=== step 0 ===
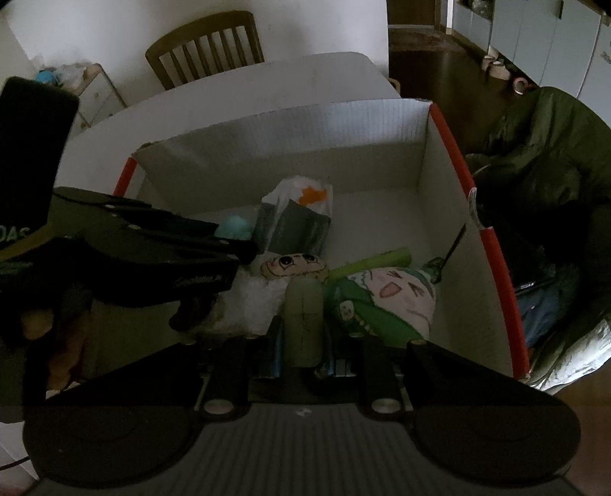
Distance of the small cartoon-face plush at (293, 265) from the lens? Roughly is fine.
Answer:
From the viewpoint of this photo, the small cartoon-face plush at (293, 265) is 207 millimetres away.
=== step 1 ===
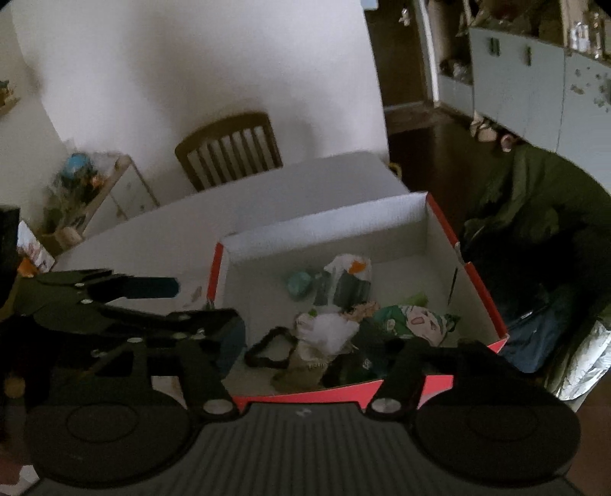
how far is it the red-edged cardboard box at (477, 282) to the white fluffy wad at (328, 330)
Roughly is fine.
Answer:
As the crow flies, the red-edged cardboard box at (477, 282) to the white fluffy wad at (328, 330) is 155 millimetres.
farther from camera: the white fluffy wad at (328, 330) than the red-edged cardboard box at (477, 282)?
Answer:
Yes.
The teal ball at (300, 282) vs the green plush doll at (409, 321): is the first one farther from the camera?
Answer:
Yes.
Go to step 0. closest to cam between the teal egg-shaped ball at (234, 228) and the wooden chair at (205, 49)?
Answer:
Looking at the teal egg-shaped ball at (234, 228) and the wooden chair at (205, 49), what sits nearer the lens is the teal egg-shaped ball.
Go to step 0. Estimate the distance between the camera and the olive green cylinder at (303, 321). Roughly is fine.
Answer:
Measured from the camera, the olive green cylinder at (303, 321) is 122 millimetres away.
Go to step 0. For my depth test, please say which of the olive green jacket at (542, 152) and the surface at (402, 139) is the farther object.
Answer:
Between the olive green jacket at (542, 152) and the surface at (402, 139), the greater distance from the camera belongs to the olive green jacket at (542, 152).
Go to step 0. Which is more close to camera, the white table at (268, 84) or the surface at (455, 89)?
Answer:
Of the white table at (268, 84) and the surface at (455, 89), the one in front from the camera's view is the white table at (268, 84).
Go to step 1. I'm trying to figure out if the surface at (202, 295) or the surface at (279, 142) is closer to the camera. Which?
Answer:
Of the surface at (279, 142) and the surface at (202, 295), the one nearer the lens is the surface at (202, 295).
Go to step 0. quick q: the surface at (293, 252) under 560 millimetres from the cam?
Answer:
Yes.
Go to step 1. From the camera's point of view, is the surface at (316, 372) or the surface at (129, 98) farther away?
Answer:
Ranking the surface at (129, 98) and the surface at (316, 372) by depth, the farther comes out as the surface at (129, 98).
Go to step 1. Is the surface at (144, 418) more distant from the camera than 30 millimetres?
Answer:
Yes.
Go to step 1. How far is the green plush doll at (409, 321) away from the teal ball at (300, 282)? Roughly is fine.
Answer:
The Euclidean distance from the green plush doll at (409, 321) to the teal ball at (300, 282) measures 183 millimetres.
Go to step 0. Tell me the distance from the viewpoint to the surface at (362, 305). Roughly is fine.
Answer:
Along the camera's viewing axis, the surface at (362, 305) is 135 millimetres out.
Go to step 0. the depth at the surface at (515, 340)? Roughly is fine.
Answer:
The z-distance from the camera to the surface at (515, 340) is 116 millimetres.
